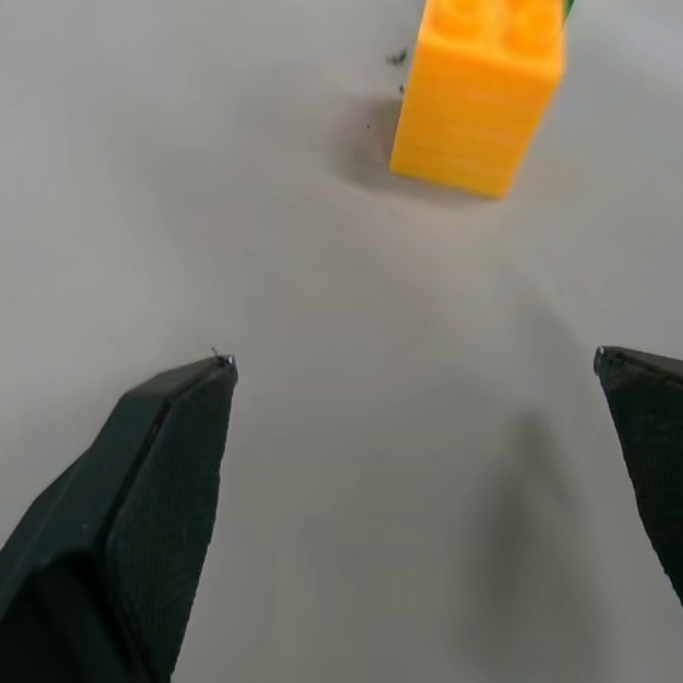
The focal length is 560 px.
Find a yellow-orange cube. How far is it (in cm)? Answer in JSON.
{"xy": [490, 56], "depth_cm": 11.9}
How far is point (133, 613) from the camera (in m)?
0.060
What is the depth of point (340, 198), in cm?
15.0
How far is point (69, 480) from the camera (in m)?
0.062
